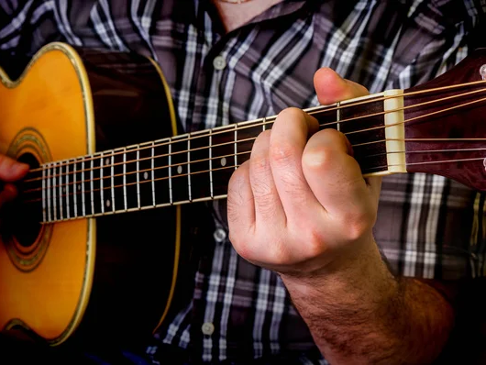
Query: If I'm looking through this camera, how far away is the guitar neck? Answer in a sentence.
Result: The depth is 64.4 cm.
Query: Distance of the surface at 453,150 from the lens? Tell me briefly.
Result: Roughly 51.5 cm.
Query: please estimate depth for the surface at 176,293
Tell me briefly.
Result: Estimated at 82.5 cm.
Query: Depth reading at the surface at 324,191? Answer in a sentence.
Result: The depth is 53.1 cm.
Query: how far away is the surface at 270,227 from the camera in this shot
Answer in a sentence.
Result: The depth is 57.3 cm.
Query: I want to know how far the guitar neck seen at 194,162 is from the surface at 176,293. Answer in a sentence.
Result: My estimate is 22.9 cm.
